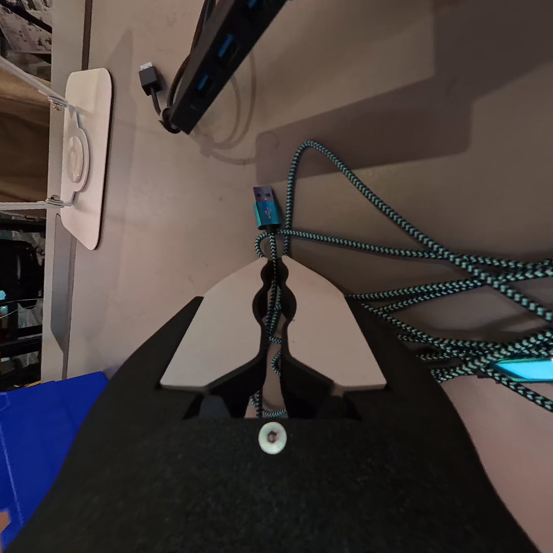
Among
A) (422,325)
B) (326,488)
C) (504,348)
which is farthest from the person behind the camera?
(422,325)

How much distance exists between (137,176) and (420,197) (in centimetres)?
27.1

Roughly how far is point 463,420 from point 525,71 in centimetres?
14.0

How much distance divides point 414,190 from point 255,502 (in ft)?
0.41

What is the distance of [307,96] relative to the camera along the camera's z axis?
5.31 inches

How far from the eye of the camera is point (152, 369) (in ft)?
0.22

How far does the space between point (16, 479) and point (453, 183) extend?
15.05 inches

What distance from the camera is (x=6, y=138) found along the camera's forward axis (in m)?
1.05

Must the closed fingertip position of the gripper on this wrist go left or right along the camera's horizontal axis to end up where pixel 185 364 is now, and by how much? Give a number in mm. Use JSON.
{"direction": "left", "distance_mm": 25}

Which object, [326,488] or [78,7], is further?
[78,7]

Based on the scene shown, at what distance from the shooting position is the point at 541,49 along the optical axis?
8.3cm

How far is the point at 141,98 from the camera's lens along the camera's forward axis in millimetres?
238

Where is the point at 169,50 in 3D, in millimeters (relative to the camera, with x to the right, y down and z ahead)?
(-95, -201, 207)

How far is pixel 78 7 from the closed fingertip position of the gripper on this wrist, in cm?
47.7

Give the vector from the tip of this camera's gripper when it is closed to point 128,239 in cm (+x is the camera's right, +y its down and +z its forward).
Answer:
(-17.2, -3.4, 12.9)

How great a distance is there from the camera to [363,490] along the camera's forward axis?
0.138ft

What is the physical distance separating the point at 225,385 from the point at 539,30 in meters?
0.16

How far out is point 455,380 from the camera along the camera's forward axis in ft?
0.34

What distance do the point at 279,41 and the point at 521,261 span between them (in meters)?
0.18

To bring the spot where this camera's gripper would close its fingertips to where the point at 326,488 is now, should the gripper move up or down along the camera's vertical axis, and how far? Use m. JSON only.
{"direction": "down", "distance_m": 0.048}

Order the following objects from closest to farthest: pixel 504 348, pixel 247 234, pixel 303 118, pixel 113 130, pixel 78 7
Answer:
1. pixel 504 348
2. pixel 303 118
3. pixel 247 234
4. pixel 113 130
5. pixel 78 7

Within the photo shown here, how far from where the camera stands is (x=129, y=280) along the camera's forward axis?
0.914ft

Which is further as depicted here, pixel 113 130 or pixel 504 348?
pixel 113 130

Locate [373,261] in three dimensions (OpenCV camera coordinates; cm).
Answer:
(5.0, -0.8, 12.0)

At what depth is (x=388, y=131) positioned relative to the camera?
0.11m

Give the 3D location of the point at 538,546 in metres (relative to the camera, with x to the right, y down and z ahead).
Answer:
(0.103, 0.106, 0.091)

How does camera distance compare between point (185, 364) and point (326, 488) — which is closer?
point (326, 488)
